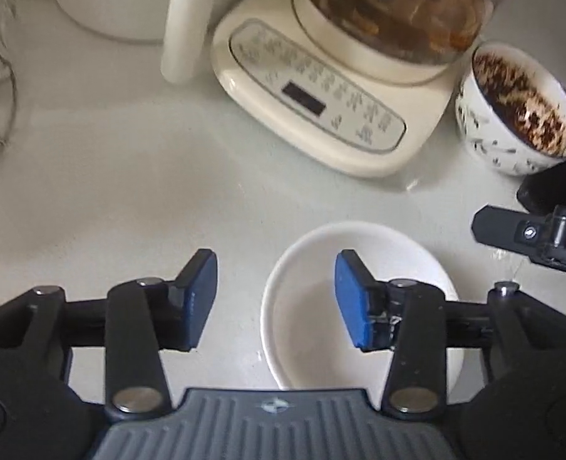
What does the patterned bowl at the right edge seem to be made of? Ceramic or porcelain, by the look of it
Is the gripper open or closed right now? The gripper is open, with a wide gap between its two fingertips.
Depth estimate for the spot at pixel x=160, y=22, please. 31 cm.
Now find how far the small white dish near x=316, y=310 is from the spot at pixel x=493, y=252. 16 cm.
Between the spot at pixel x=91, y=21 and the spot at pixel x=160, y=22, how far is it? 6 cm.
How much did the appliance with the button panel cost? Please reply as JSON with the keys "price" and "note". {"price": null, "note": "The photo doesn't show what it cost, so I can't tell."}
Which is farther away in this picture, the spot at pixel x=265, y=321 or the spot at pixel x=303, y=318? The spot at pixel x=303, y=318.
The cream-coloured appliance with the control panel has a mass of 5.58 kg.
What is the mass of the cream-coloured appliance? 5.58 kg
